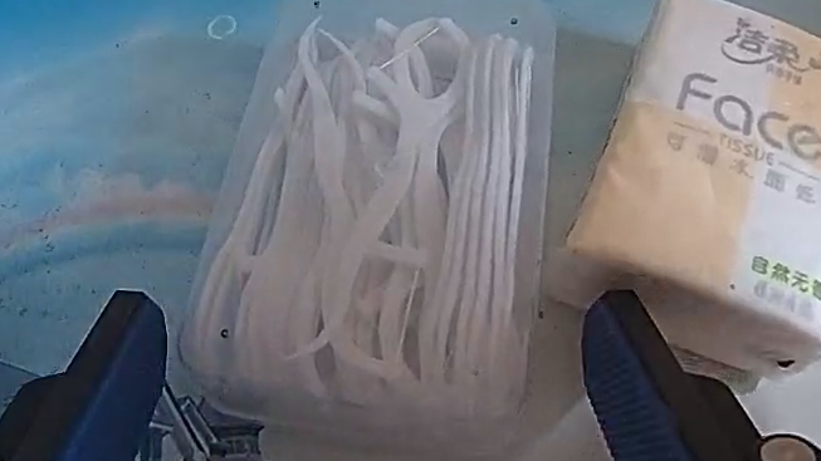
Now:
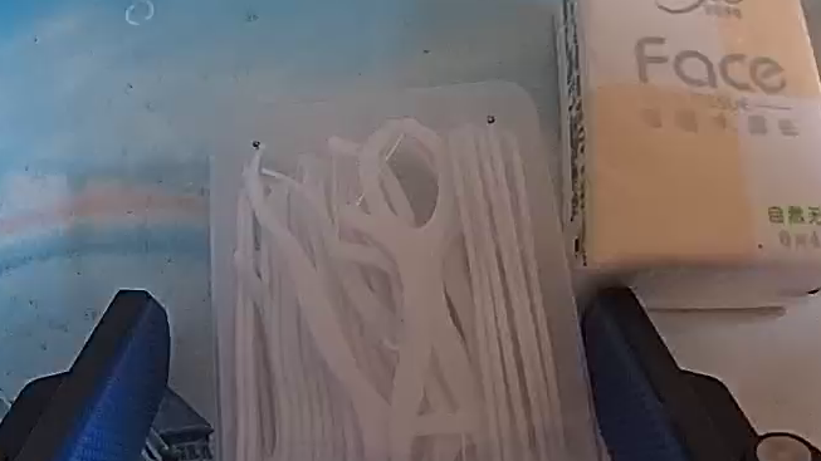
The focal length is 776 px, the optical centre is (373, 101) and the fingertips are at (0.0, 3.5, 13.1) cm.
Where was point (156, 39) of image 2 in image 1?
[236, 53]
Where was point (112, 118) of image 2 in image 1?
[188, 126]
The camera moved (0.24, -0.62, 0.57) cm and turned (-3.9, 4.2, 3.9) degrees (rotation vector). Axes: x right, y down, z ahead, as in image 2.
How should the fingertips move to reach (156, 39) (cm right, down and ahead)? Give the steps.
Same point in image 1: (236, 53)
Lens distortion: small
With the camera's turn undone = (236, 53) rotated by (3.9, -4.2, -3.9) degrees = (171, 10)
Parallax in y = 10 - 39 = -29 px
Pixels from centre = 10 - 101 = -91 px
Depth = (focal length * move down - pixels from centre * move ahead) / parallax = (776 * (-0.62) - (-91) * 0.57) / (-29) = (-481.12 - (-51.87)) / (-29) = -429.25 / (-29) = 14.8 cm
Right of the camera: about -4.3 cm
Down from the camera: about -1.2 cm
From the fingertips = (right, down, depth) - fingertips = (-4.3, -1.2, 14.8) - (0.0, 3.5, 13.1) = (-4.3, -4.7, 1.7) cm
Would closing now pinch that exact spot? no
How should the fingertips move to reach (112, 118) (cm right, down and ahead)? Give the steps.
Same point in image 1: (188, 126)
Lens distortion: small
With the camera's turn undone = (188, 126) rotated by (3.9, -4.2, -3.9) degrees = (127, 88)
Parallax in y = 88 - 118 = -30 px
Pixels from centre = 88 - 101 = -13 px
Depth = (focal length * move down - pixels from centre * move ahead) / parallax = (776 * (-0.62) - (-13) * 0.57) / (-30) = (-481.12 - (-7.41)) / (-30) = -473.71 / (-30) = 15.8 cm
Right of the camera: about -5.5 cm
Down from the camera: about 0.4 cm
From the fingertips = (right, down, depth) - fingertips = (-5.5, 0.4, 15.8) - (0.0, 3.5, 13.1) = (-5.5, -3.1, 2.7) cm
Would closing now pinch that exact spot? no
